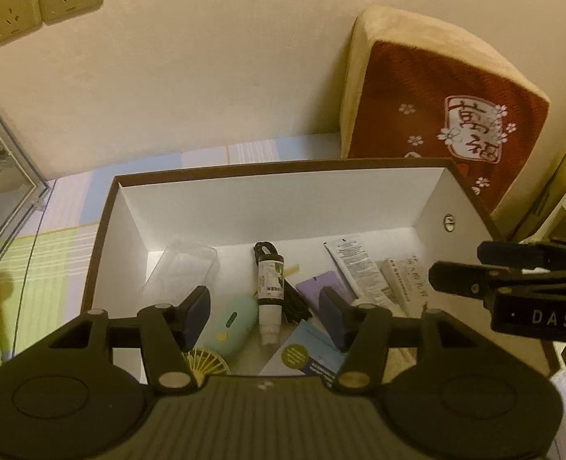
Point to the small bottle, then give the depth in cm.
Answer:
[270, 286], 27.3 cm

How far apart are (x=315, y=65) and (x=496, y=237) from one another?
13.28 inches

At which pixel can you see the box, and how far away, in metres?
(207, 200), 0.281 metres

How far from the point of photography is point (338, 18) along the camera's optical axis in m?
0.353

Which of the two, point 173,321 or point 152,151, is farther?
point 152,151

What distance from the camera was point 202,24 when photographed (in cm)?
31.3

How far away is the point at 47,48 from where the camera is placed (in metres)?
0.250

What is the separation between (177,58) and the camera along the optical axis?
33.7 centimetres

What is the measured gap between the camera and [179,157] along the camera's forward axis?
44.1 centimetres

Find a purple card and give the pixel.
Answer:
(320, 286)

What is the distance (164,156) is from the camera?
17.31 inches

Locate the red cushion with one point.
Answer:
(437,121)

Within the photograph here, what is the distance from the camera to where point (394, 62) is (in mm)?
243

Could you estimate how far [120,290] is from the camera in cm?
23.0

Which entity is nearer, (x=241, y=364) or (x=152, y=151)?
(x=241, y=364)

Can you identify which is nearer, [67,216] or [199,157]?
[67,216]

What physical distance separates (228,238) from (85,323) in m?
0.254

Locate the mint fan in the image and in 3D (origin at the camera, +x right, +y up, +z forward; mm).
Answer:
[231,327], at (-44, -85, 255)

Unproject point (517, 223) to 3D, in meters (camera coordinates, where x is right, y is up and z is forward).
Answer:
(1.226, 0.022, 1.246)

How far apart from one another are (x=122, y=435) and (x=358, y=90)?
0.324 meters

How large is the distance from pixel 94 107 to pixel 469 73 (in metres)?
0.461

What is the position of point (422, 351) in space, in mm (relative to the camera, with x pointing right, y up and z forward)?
(38, -33, 71)
